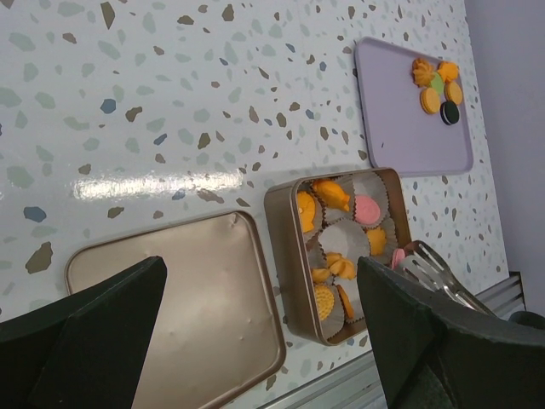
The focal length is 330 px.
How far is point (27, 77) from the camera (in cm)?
27.3
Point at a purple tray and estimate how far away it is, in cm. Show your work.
Pixel: (410, 141)
Edge pixels: (406, 48), (423, 175)
Apparent span = sqrt((423 - 406)**2 + (175 - 48)**2) = 128 px
Physical span ~ 22.5 cm
Distance = focal length * physical span / apparent span = 330 * 22.5 / 128 = 58.0 cm
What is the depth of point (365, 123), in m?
0.498
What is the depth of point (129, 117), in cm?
31.5
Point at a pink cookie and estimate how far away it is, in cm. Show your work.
Pixel: (368, 210)
Edge pixels: (367, 196), (367, 224)
Apparent span = 224 - 196 = 28 px
Physical span ~ 4.0 cm
Distance = focal length * physical span / apparent span = 330 * 4.0 / 28 = 47.1 cm
